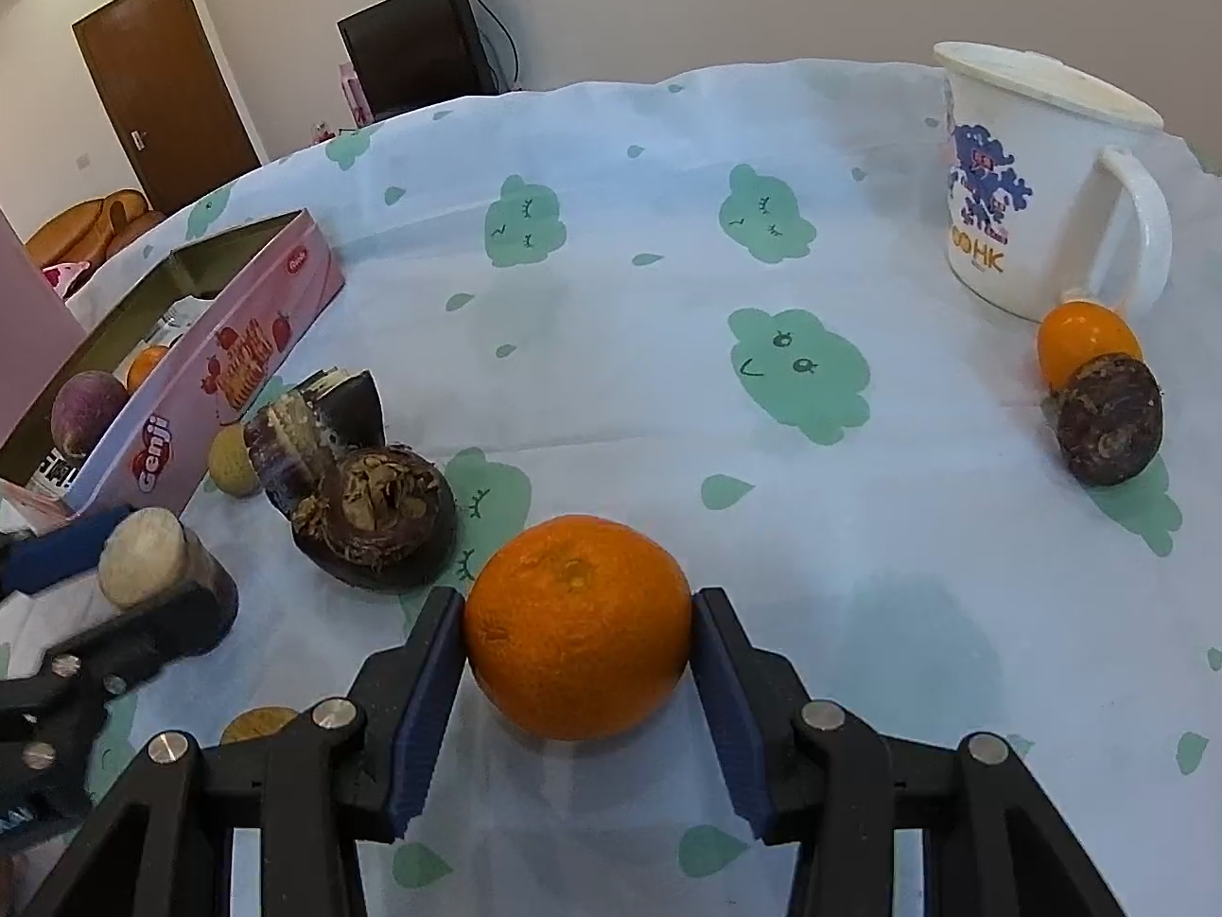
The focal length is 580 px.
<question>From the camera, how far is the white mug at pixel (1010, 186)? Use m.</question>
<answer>Approximately 0.147 m</answer>
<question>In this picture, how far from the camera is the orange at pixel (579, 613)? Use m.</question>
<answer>Approximately 0.101 m</answer>
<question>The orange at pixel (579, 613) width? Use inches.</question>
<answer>Approximately 1.7 in</answer>
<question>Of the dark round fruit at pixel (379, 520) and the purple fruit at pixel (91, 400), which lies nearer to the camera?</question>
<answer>The dark round fruit</answer>
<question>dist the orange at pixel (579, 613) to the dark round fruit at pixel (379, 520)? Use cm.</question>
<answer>Approximately 7.0 cm</answer>
